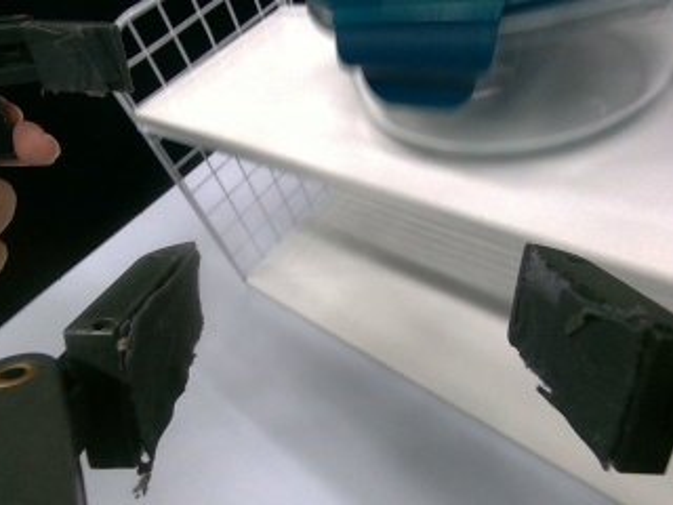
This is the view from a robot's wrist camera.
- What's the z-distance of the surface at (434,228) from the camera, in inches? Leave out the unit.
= 16
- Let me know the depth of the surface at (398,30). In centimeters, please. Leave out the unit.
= 13
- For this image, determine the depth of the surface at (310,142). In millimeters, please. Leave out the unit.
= 217
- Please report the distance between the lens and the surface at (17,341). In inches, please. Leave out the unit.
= 19
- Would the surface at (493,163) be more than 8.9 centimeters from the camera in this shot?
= yes
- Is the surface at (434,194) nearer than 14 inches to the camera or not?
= yes
